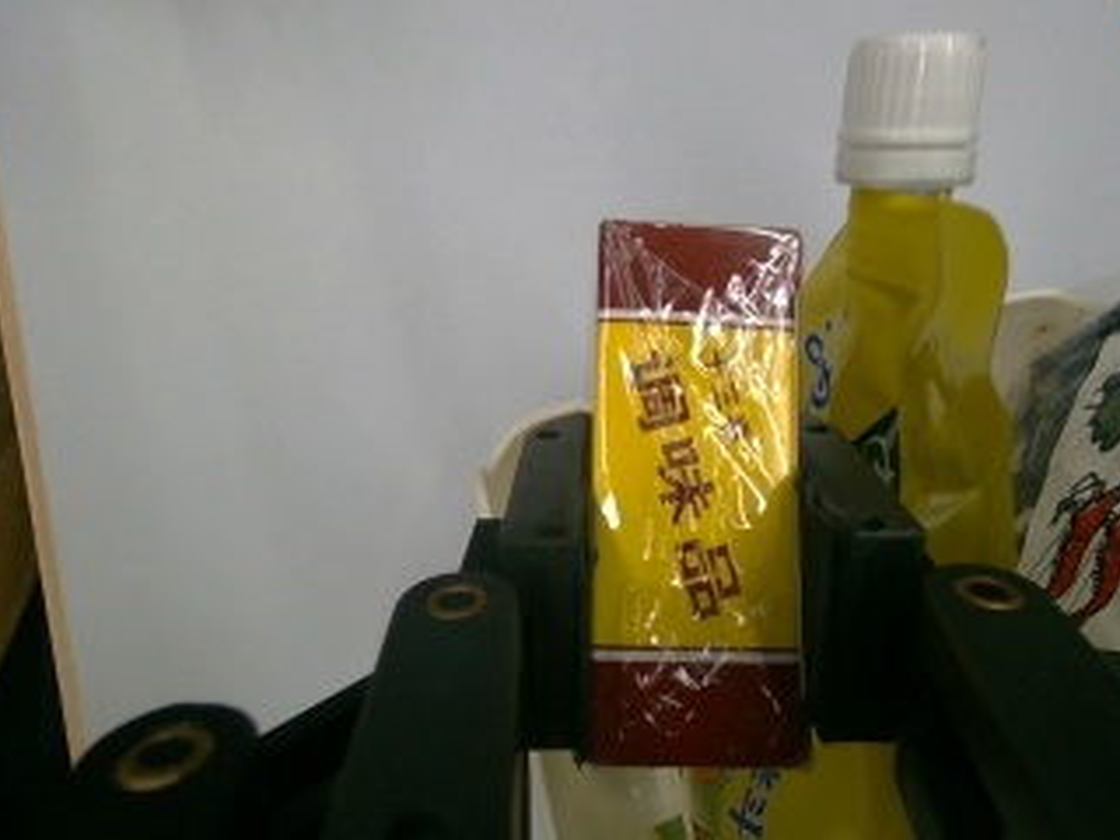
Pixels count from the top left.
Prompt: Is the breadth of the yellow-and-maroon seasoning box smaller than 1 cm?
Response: No.

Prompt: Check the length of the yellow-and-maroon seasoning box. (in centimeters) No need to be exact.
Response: Approximately 6 cm.

